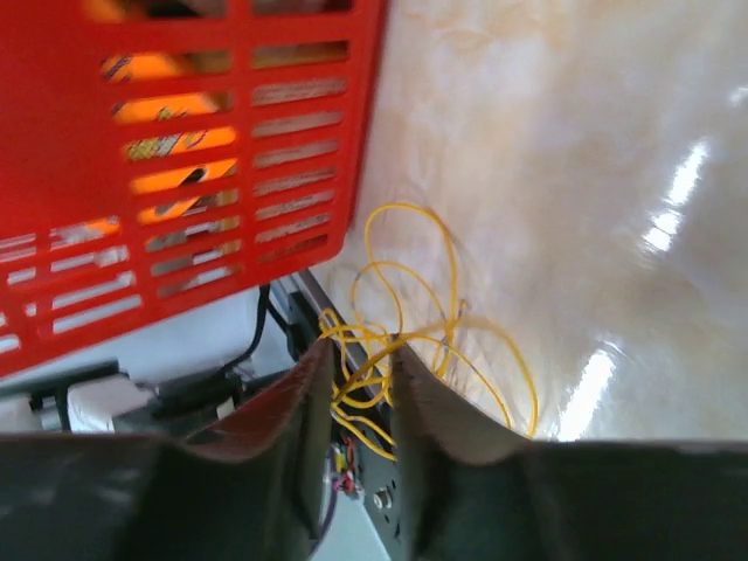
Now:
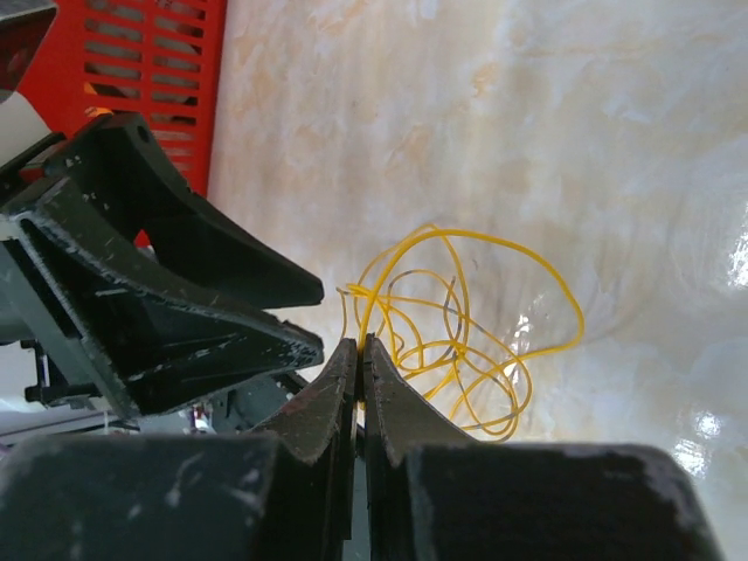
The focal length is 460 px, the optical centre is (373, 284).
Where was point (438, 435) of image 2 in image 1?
on the gripper
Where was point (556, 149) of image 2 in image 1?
out of view
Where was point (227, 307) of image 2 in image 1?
moved
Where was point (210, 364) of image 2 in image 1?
moved
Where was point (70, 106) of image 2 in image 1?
[52, 65]
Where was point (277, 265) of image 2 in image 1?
moved
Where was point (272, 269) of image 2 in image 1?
out of view
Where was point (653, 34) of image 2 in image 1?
out of view
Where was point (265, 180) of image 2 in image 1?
[543, 253]
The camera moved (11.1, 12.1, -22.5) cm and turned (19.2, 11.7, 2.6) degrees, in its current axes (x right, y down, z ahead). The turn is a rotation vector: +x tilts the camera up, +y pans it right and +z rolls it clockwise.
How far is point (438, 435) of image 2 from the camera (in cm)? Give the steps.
Same point in image 1: it moves with the camera, so can't triangulate
Estimated depth ≈ 7.6 cm
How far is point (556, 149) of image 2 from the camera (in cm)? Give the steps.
Same point in image 1: out of view, so can't triangulate
Estimated depth ≈ 18.1 cm
